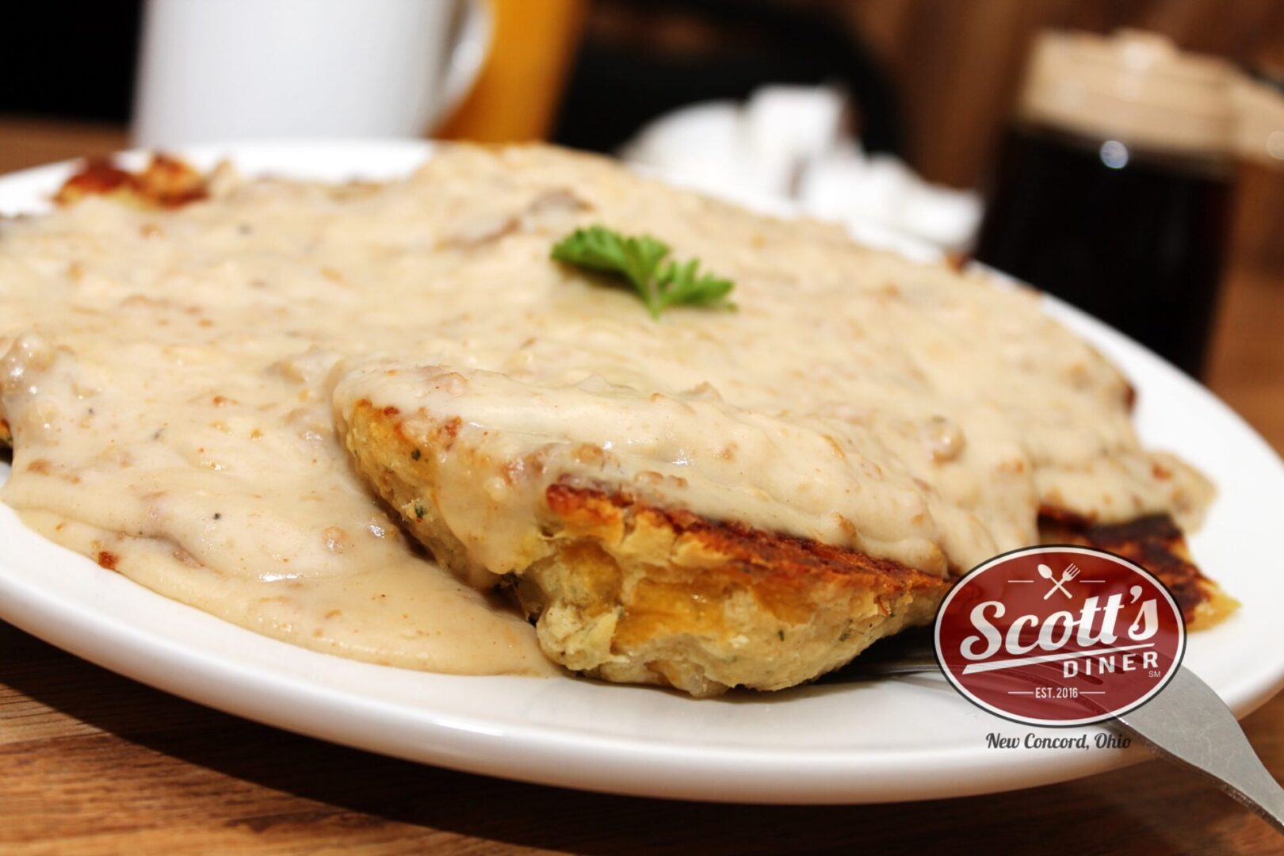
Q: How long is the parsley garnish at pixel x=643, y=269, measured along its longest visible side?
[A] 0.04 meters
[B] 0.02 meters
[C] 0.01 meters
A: A
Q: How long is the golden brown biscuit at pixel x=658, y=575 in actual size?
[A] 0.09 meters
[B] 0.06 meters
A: A
